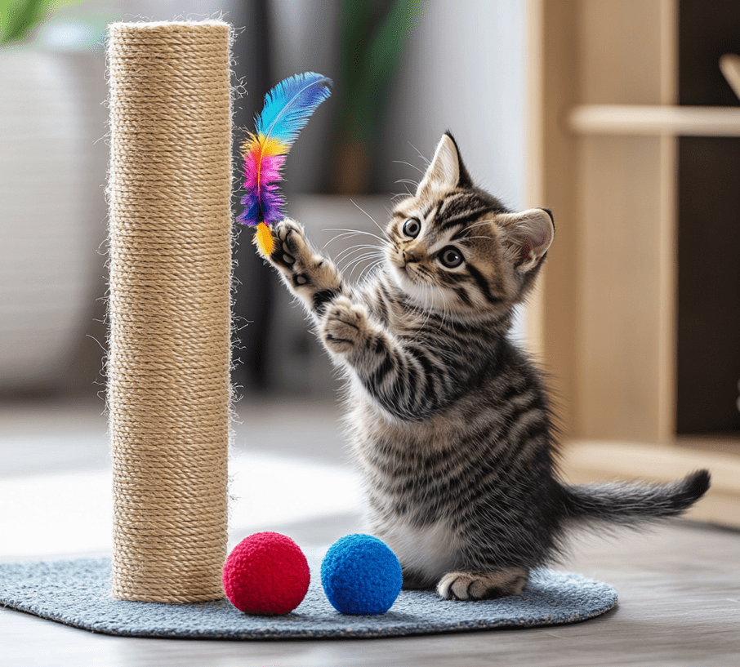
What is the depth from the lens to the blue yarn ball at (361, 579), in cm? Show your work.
Opposite edges: (320, 574), (402, 574)
Physical size across the view ~ 4.8 cm
Size in pixels = 402 - 320 = 82 px
Focal length ~ 2980 px
Depth = focal length * physical size / size in pixels = 2980 * 4.8 / 82 = 174.4 cm
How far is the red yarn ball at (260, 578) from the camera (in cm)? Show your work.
Opposite edges: (222, 574), (309, 574)
Physical size across the view ~ 5.1 cm
Size in pixels = 309 - 222 = 87 px
Depth = focal length * physical size / size in pixels = 2980 * 5.1 / 87 = 174.7 cm
